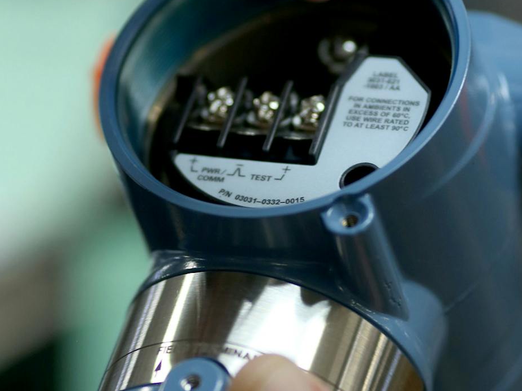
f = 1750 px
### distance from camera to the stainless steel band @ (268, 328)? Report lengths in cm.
40.8 cm

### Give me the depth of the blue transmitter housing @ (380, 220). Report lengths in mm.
417 mm

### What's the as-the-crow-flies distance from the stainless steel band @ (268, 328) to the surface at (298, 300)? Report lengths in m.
0.012 m

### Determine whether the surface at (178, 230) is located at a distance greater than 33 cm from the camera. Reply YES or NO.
YES

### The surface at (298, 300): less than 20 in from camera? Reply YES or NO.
YES

